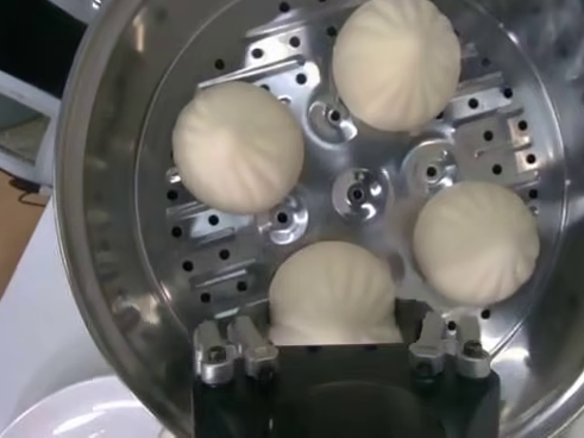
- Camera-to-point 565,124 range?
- 8.9 inches
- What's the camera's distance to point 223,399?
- 5.2 inches
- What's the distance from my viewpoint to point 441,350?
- 5.8 inches
